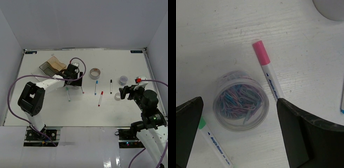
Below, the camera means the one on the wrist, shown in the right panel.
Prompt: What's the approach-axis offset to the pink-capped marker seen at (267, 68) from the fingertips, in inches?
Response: It's 1.9 in.

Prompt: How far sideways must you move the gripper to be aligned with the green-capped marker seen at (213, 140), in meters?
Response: Something like 0.039 m left.

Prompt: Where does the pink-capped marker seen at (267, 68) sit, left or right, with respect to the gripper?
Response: Right, as far as I can tell.

